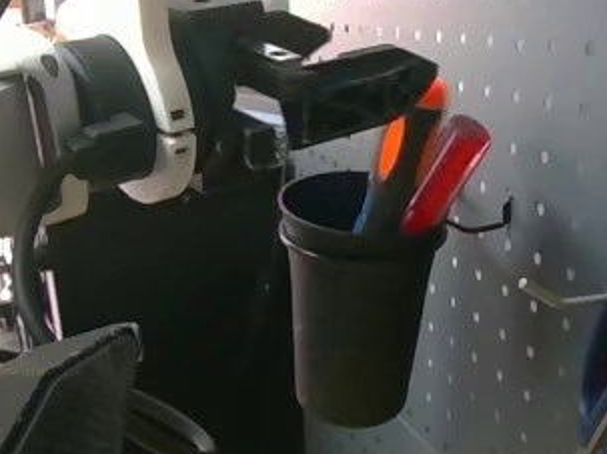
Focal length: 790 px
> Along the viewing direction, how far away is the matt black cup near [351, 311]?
~384 millimeters
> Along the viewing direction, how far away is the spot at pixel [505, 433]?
~413 millimeters
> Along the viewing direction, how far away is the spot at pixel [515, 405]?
~401 millimeters
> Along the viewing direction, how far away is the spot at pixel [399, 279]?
~376 millimeters
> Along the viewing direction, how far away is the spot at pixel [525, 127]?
~365 millimeters
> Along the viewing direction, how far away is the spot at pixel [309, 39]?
~330 millimeters
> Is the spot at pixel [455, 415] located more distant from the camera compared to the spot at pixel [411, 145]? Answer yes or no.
yes
